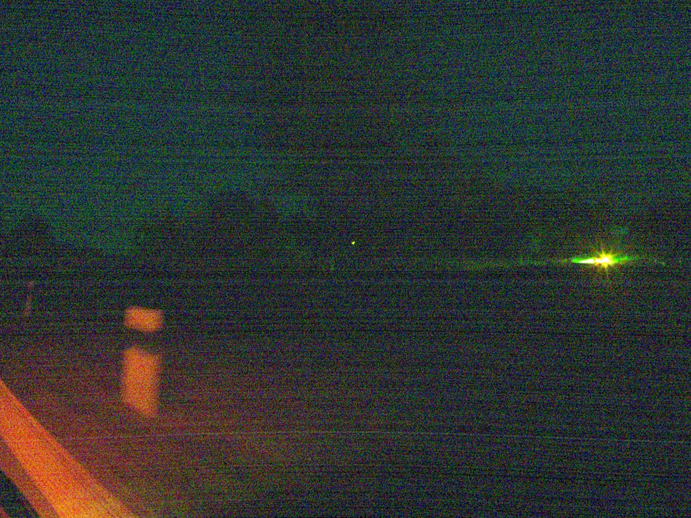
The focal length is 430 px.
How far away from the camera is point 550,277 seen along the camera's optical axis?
41586 millimetres

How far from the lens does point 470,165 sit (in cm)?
1278

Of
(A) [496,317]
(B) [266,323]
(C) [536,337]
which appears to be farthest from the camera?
(A) [496,317]

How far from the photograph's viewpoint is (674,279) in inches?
1262

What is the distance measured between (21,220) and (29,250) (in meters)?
7.16

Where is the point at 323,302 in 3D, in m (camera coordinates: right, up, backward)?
(-0.71, -1.34, -13.61)

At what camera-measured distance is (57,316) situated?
13062mm

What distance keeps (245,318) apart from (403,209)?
222 inches

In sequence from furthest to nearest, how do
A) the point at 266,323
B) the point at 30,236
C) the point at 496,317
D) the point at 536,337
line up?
the point at 30,236 → the point at 496,317 → the point at 266,323 → the point at 536,337

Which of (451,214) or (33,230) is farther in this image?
(33,230)

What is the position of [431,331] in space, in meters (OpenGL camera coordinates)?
(2.34, -1.94, -11.92)

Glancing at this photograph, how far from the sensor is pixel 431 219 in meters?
13.6

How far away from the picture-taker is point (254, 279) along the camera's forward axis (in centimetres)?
1243

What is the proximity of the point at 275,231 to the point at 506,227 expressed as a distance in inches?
2745

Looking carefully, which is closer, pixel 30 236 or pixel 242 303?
pixel 242 303

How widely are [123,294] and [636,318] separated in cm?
2779

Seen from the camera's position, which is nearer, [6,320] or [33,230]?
[6,320]

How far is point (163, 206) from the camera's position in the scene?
13.0 meters

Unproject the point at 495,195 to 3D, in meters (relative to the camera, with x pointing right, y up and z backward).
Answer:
(4.80, 1.97, -13.97)

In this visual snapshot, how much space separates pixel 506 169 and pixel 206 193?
8.79m

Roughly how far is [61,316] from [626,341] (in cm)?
1571

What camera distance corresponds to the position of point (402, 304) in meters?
25.5

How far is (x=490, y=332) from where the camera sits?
39.1 feet
